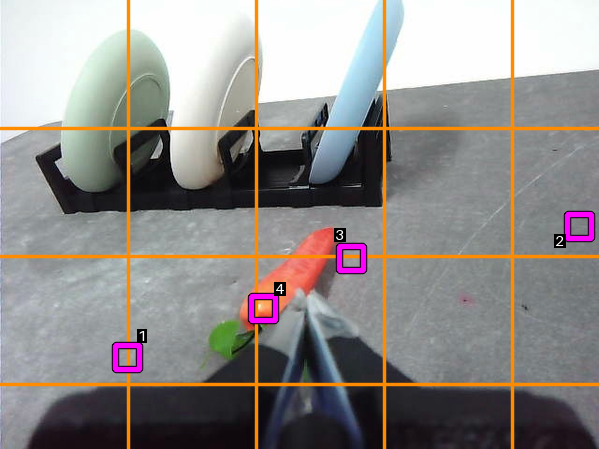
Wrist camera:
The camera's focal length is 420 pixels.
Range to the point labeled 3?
Approximately 35.8 cm

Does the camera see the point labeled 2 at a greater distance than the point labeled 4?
Yes

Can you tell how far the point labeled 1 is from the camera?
Approximately 30.4 cm

